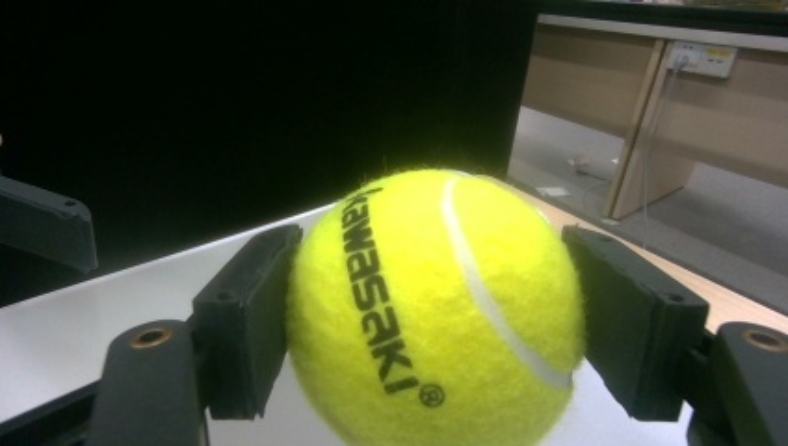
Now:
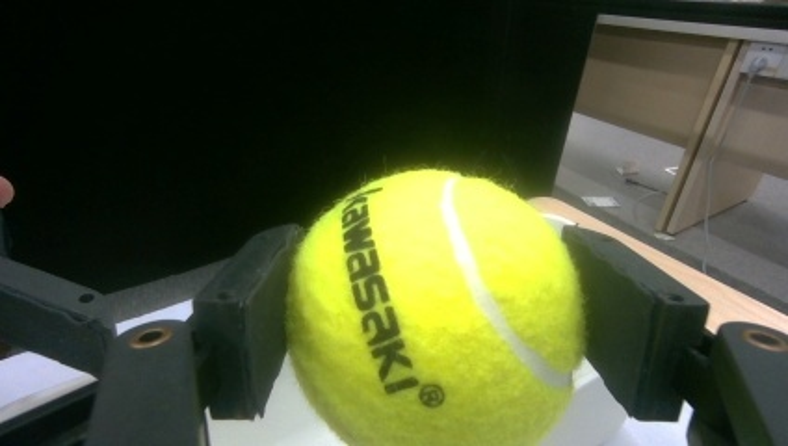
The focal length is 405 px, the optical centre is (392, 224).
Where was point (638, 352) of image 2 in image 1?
on the gripper
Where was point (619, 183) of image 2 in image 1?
[570, 173]
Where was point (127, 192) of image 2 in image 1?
[83, 190]
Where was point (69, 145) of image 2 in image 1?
[20, 143]
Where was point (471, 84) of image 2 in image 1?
[424, 81]
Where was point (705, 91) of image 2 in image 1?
[639, 86]
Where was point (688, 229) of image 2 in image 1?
[631, 214]
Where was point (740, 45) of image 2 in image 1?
[666, 43]
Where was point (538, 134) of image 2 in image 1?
[489, 128]
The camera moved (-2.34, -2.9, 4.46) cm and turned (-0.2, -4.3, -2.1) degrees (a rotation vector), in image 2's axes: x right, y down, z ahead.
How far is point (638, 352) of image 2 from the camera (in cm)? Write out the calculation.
Match in image 1: it moves with the camera, so can't triangulate
Depth by eye: about 6.6 cm
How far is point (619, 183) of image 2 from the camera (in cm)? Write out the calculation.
Match in image 1: (570, 173)
Lens distortion: small
With the camera's turn undone = (570, 173) rotated by (0.2, 4.3, 2.1) degrees = (610, 177)
Shift in x = 610 - 619 = -9 px, too small to triangulate
Depth by eye: about 195.8 cm
